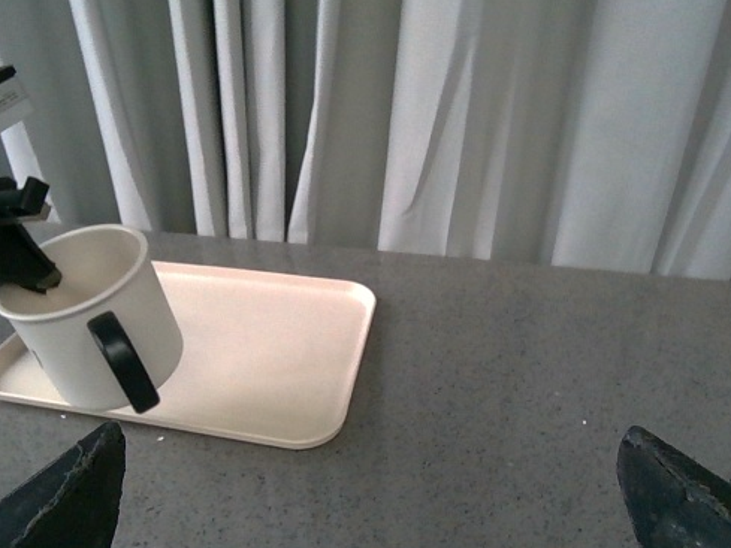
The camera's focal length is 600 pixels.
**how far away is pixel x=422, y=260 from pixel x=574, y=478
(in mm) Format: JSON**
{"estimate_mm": 317}

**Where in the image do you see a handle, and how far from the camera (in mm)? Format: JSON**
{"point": [126, 362], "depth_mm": 330}

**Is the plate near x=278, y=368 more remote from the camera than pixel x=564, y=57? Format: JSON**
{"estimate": false}

